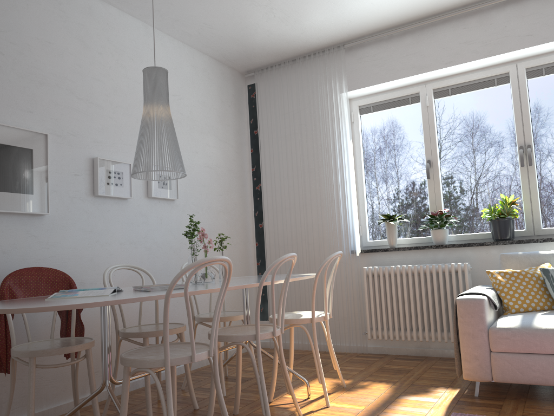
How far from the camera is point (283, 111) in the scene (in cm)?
484

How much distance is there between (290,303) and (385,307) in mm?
1010

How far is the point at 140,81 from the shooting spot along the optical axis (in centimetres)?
389

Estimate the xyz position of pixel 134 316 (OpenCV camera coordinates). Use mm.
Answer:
(-1071, 748, 3603)

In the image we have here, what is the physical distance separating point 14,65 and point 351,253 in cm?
300

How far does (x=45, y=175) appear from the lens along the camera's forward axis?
3038 millimetres

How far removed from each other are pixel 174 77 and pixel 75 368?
2.59m

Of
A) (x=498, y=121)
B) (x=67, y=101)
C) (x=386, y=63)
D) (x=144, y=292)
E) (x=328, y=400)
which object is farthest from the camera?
(x=386, y=63)

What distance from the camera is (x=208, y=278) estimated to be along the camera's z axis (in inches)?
117

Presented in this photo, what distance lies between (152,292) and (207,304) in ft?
7.29

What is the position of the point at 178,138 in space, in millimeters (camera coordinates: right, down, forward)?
(-862, -684, 4214)

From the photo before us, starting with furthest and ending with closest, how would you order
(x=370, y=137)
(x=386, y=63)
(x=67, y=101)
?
(x=370, y=137), (x=386, y=63), (x=67, y=101)

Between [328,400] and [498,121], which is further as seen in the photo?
[498,121]

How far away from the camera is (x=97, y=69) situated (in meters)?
3.52

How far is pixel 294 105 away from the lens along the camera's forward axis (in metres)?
4.78

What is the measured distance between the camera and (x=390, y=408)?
9.10ft

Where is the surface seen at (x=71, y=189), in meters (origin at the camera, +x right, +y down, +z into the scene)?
(-1.39, -0.18, 3.24)

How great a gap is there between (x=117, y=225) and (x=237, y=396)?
1562 millimetres

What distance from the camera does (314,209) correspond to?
463cm

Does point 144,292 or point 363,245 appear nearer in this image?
point 144,292

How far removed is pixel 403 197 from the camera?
14.8 feet

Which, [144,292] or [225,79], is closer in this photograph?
[144,292]

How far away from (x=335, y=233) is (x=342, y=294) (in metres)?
0.56
